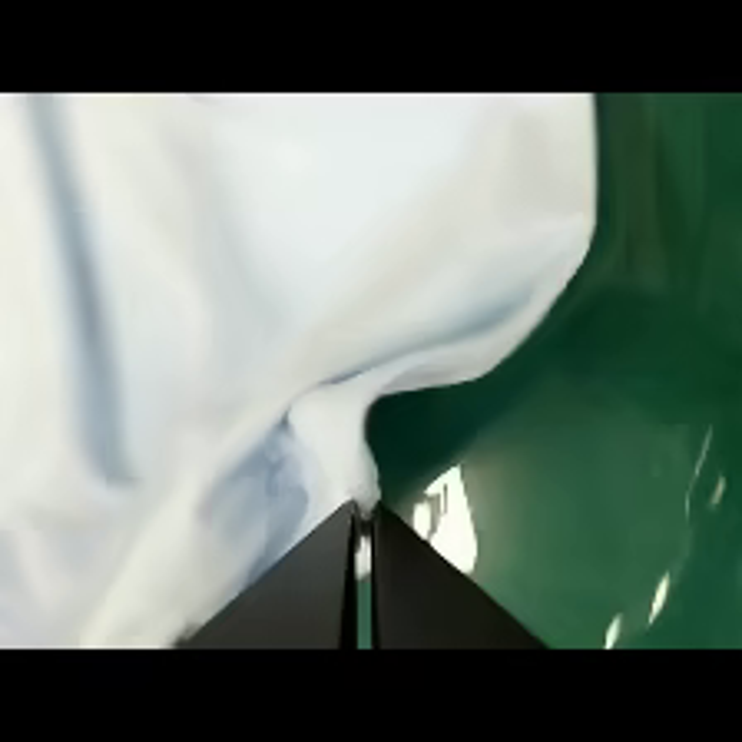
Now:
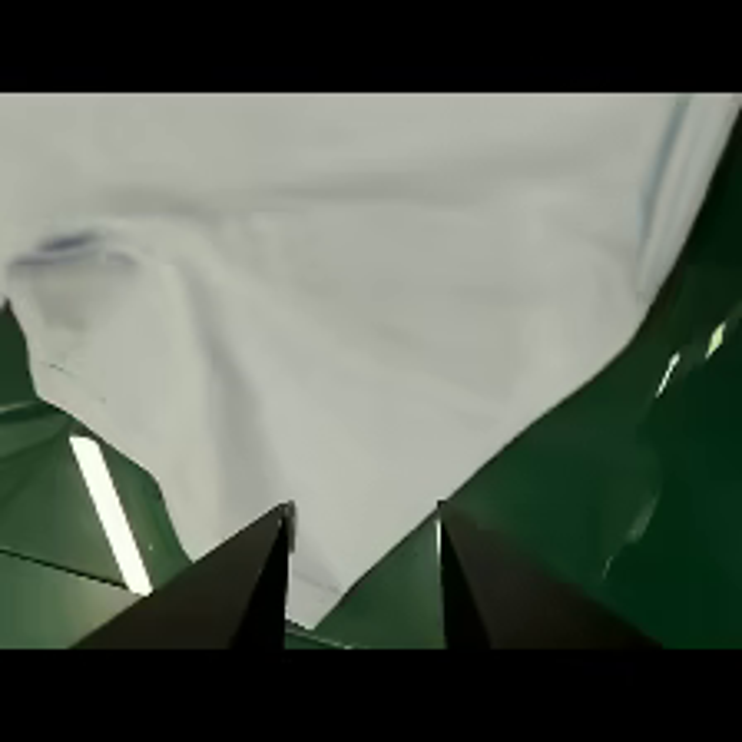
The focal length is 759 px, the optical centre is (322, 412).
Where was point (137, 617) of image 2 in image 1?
on the gripper
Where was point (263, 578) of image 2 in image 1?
on the gripper
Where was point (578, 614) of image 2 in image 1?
on the gripper
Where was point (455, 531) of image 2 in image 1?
on the gripper
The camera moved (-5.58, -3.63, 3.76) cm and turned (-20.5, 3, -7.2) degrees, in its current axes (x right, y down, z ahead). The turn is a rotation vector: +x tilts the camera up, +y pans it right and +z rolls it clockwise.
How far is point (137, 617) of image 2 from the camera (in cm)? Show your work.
Match in image 1: it moves with the camera, so can't triangulate
Depth by eye ≈ 11.3 cm
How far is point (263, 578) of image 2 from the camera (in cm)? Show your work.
Match in image 1: it moves with the camera, so can't triangulate
Depth by eye ≈ 13.5 cm
